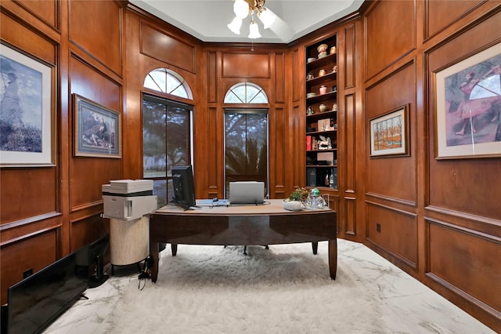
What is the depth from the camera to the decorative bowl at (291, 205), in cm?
219.1
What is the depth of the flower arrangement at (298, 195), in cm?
242.2
